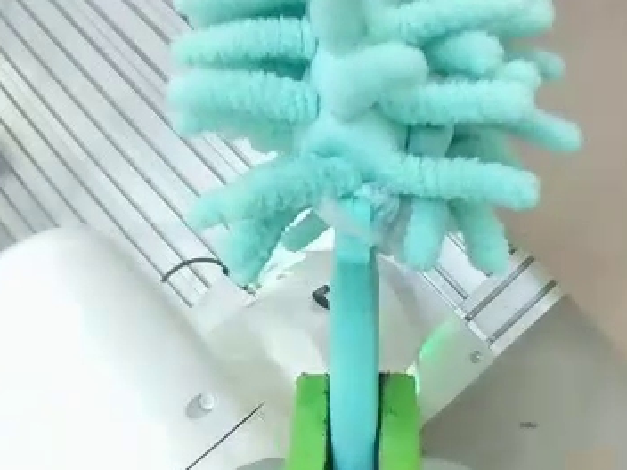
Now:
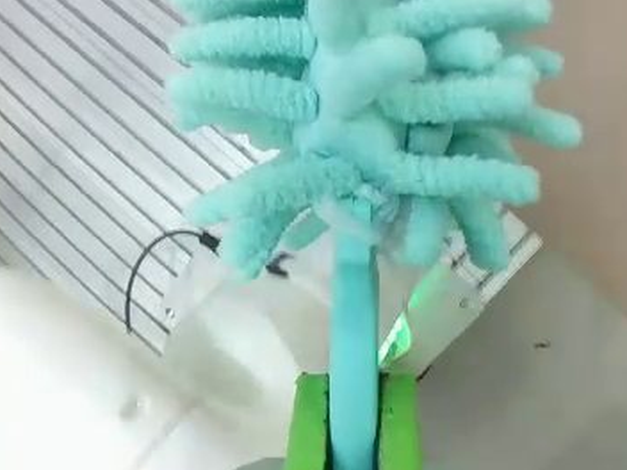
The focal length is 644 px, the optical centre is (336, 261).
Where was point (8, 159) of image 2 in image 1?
[34, 171]
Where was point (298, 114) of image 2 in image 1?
moved
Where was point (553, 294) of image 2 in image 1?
[544, 374]
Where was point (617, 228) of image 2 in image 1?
out of view
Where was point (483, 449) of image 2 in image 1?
out of view
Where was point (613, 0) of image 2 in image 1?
out of view
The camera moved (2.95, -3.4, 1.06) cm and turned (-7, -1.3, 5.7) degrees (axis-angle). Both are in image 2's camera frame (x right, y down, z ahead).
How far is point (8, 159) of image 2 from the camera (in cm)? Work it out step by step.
In image 1: (34, 171)
Lens distortion: too large to triangulate
Depth: about 66.3 cm
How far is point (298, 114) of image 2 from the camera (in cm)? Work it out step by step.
In image 1: it moved, so can't triangulate
Depth: about 10.6 cm
